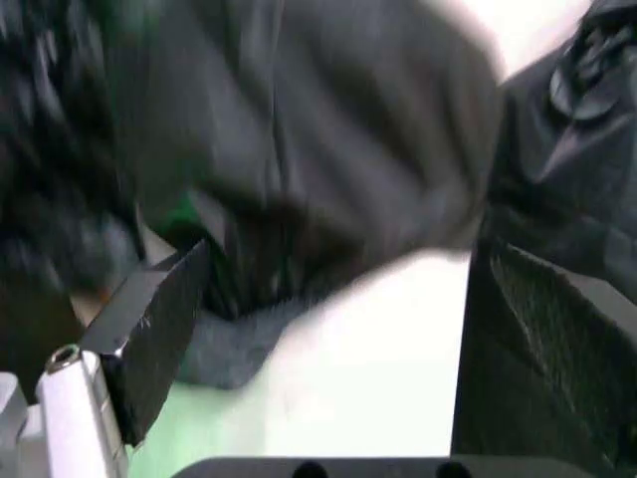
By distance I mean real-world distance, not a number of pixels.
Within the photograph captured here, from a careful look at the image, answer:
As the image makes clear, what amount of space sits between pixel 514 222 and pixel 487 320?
84mm

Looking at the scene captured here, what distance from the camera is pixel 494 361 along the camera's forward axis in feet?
1.106

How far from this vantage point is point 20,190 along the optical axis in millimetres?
559

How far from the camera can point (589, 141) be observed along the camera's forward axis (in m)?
0.307

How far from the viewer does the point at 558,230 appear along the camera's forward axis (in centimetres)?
31.5

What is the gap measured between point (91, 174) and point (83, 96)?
10.9 centimetres

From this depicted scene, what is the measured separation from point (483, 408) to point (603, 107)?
0.250 meters

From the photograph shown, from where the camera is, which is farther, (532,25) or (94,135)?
(94,135)

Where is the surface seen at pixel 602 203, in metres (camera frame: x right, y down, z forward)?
(0.266, -0.026, 0.295)

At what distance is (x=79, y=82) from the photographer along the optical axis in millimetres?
595

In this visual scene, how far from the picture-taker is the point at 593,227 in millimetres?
297

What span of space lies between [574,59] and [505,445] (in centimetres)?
29.8

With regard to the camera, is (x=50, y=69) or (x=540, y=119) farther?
(x=50, y=69)

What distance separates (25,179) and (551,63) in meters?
0.796

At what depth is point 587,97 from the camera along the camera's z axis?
311 millimetres

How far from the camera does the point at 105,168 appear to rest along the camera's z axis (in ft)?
2.061

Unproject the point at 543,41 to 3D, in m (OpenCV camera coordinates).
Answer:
(0.257, -0.167, 0.357)

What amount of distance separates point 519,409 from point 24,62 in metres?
0.831

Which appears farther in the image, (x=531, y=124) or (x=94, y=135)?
(x=94, y=135)

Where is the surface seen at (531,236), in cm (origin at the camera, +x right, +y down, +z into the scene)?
(22.4, -0.3, 33.0)

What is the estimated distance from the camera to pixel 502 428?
12.73 inches
